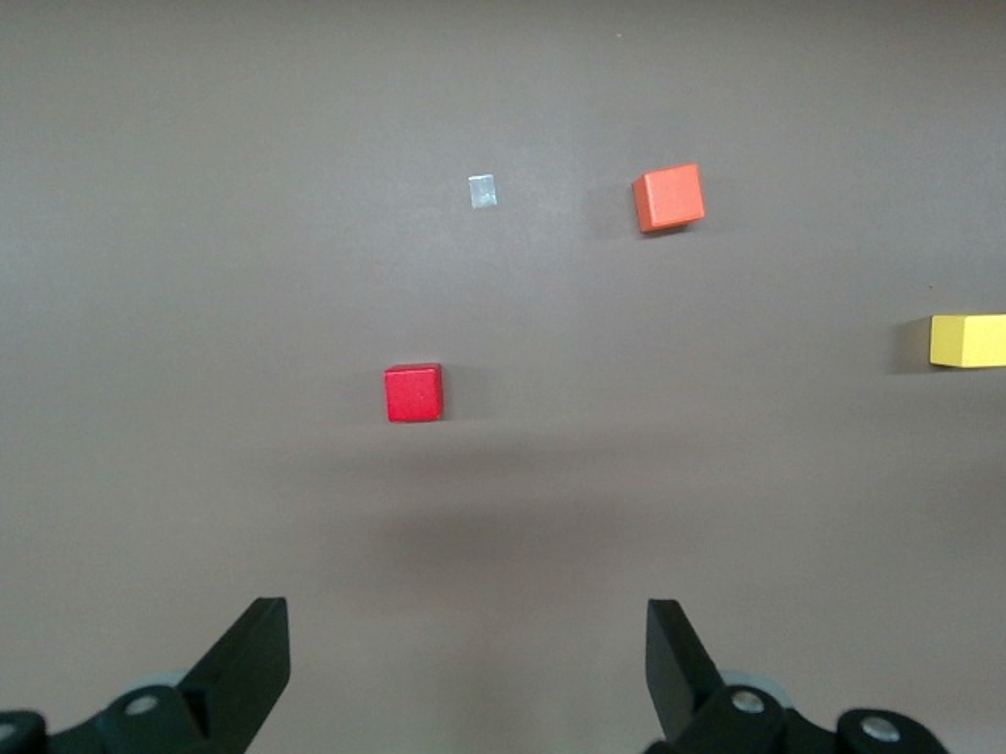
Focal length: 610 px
Width-wise, the red cube at (415, 391) comes in at 0.055 m.
The distance separating the red cube at (415, 391) and the yellow cube at (967, 341) is roughly 0.528 m.
